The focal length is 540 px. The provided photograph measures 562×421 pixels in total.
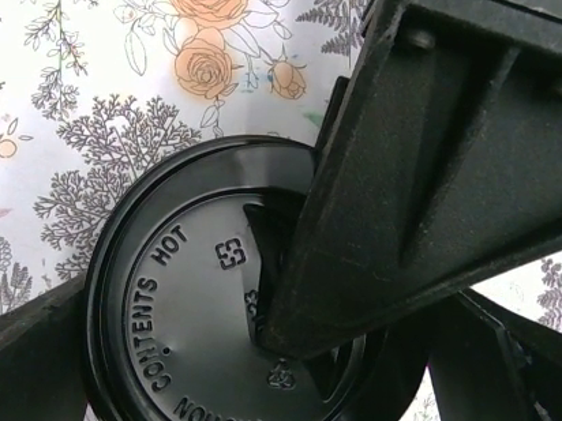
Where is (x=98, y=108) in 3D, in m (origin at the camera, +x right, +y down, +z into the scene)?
(-0.077, -0.043, 0.224)

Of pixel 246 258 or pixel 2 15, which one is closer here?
pixel 246 258

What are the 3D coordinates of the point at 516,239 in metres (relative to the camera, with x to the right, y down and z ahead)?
(0.049, 0.006, 0.113)

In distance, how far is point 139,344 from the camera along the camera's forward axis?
0.389 ft

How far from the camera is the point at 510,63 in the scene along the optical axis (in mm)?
97

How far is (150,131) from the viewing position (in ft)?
0.75

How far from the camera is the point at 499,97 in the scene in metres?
0.11

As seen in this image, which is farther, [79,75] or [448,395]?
[79,75]

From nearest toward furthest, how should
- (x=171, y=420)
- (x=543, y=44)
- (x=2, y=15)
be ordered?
(x=543, y=44) → (x=171, y=420) → (x=2, y=15)

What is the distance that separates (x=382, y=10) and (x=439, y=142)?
2.9 cm

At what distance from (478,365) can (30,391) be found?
8.6cm

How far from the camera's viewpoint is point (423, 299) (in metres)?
0.12

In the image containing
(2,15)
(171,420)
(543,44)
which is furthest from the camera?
(2,15)

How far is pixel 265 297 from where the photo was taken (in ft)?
0.42

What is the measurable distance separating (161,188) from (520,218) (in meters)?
0.08

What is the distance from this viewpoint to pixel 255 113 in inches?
9.68

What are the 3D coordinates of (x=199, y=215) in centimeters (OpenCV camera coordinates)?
(-1.9, 0.1, 12.7)

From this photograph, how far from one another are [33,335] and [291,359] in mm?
58

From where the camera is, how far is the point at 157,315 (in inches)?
4.78

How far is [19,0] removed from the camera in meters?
0.22

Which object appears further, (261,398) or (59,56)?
(59,56)
